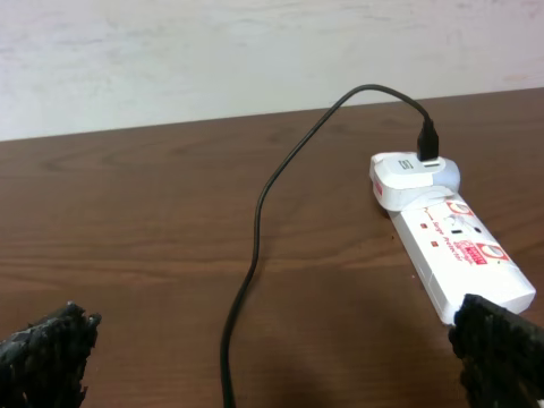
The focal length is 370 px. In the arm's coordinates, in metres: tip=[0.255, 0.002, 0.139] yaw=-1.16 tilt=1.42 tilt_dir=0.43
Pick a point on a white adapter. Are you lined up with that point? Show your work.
White adapter: pixel (465, 265)
Where the gripper would land if lowered straight down: below the image
Error right in the image ~ 0.134 m
Error up in the image ~ 0.138 m
Image right, in the arm's axes = (cos(yaw), sin(yaw)) = (cos(-1.16), sin(-1.16)) = (0.399, -0.917)
Image up, in the arm's axes = (-sin(yaw), cos(yaw)) = (0.917, 0.399)
Move = error right * image right + error up * image up = 0.134 * (0.399, -0.917) + 0.138 * (0.917, 0.399) = (0.180, -0.068) m
New position = tip + move = (0.255, 0.002) + (0.180, -0.068) = (0.435, -0.066) m
Distance to move = sqrt(0.180**2 + (-0.068)**2) = 0.192 m
Lined up (within 0.02 m)? 0.192 >= 0.02, so no
